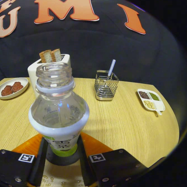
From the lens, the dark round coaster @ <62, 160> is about 132 millimeters away.
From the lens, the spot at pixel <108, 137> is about 226 millimeters away.
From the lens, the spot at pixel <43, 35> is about 357 millimeters away.
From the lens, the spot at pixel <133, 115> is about 314 millimeters away.
